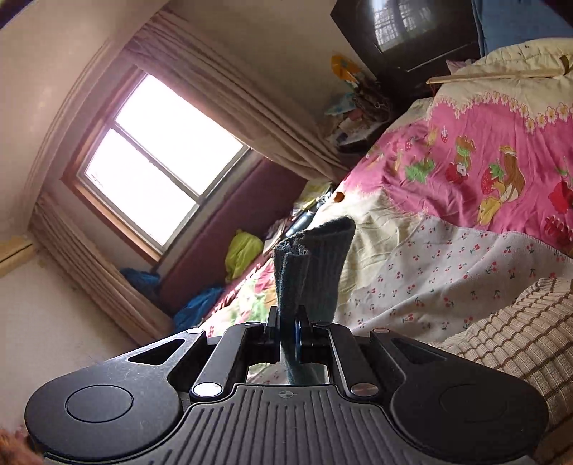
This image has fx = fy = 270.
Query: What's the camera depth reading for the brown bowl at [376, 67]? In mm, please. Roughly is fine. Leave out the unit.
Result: no brown bowl in this image
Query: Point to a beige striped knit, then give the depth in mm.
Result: [508, 339], 173mm
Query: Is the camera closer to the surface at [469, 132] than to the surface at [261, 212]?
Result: yes
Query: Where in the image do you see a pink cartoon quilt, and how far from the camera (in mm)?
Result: [483, 171], 366mm
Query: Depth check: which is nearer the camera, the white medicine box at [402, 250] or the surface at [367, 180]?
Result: not in view
